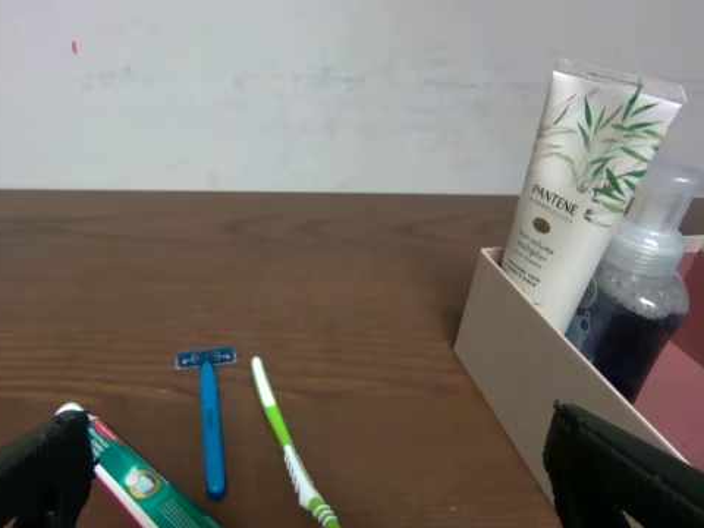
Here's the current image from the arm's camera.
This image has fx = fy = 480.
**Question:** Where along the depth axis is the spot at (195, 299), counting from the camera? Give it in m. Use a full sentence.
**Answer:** The spot at (195, 299) sits 0.400m from the camera.

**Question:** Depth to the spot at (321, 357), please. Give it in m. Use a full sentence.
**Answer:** The distance from the camera to the spot at (321, 357) is 0.357m.

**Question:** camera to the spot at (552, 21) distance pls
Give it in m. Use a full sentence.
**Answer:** In camera coordinates, the spot at (552, 21) has a depth of 0.553m.

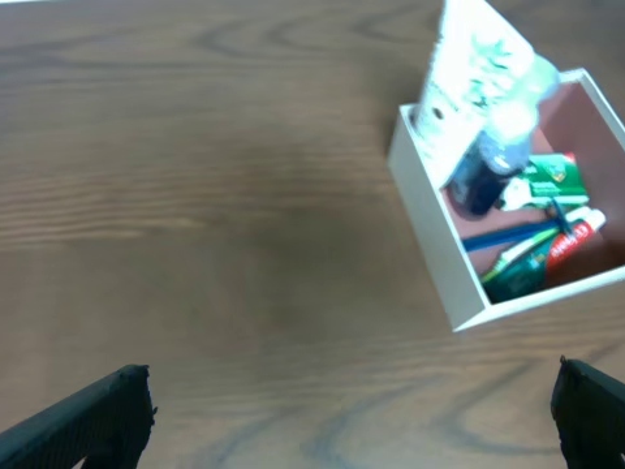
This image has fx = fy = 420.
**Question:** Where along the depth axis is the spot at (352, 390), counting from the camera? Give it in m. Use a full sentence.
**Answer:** The spot at (352, 390) sits 0.361m from the camera.

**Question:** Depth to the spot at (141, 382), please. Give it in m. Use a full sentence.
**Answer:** The distance from the camera to the spot at (141, 382) is 0.095m.

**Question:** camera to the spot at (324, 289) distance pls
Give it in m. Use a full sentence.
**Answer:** In camera coordinates, the spot at (324, 289) has a depth of 0.397m.

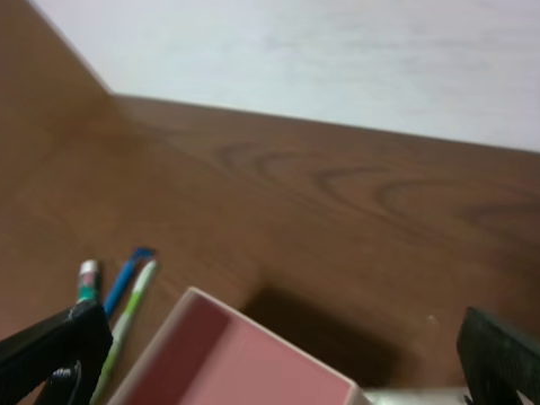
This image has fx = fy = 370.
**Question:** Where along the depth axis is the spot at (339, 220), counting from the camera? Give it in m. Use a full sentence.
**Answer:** The spot at (339, 220) sits 0.468m from the camera.

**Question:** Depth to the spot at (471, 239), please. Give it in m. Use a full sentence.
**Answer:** The distance from the camera to the spot at (471, 239) is 0.387m.

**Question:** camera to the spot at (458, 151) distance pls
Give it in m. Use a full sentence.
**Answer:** In camera coordinates, the spot at (458, 151) has a depth of 0.458m.

